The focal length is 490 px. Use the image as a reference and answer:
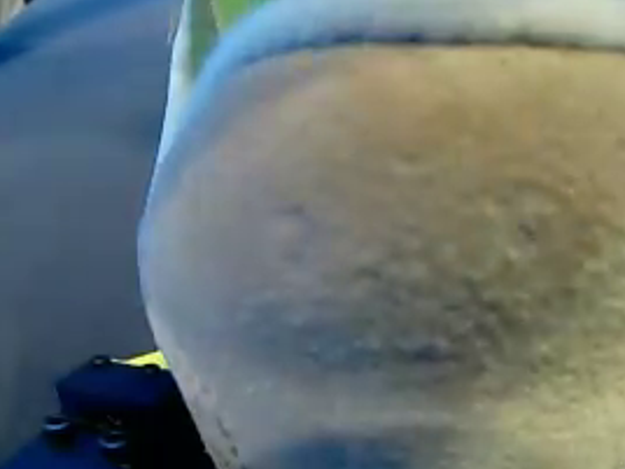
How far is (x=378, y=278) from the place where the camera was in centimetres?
4.6

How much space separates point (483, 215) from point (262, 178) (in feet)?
0.071

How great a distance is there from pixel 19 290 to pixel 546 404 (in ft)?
0.620

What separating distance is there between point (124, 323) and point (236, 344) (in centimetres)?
12.1

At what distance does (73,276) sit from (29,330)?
0.028 meters

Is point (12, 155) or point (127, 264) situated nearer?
point (127, 264)

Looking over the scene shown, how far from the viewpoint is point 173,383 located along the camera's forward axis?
78mm

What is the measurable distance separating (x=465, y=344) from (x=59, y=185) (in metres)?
0.220

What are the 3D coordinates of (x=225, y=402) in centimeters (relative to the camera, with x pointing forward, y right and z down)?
(5.7, -1.1, 2.0)

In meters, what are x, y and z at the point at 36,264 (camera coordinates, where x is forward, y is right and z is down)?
(0.181, -0.115, 0.016)

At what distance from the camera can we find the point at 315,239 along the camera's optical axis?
47mm

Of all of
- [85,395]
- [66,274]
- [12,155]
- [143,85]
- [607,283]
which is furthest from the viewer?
[143,85]

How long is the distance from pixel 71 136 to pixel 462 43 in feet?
0.833

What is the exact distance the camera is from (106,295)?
0.548 ft

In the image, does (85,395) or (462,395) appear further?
(85,395)

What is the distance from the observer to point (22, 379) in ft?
0.471

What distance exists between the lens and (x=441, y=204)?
0.044 m

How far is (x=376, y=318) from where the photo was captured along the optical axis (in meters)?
0.047

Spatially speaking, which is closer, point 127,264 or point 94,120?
point 127,264

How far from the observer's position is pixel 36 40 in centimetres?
36.8

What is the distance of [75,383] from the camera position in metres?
0.077

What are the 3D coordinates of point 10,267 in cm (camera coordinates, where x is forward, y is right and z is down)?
(18.0, -12.9, 1.9)

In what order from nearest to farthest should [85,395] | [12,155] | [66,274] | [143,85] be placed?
[85,395], [66,274], [12,155], [143,85]
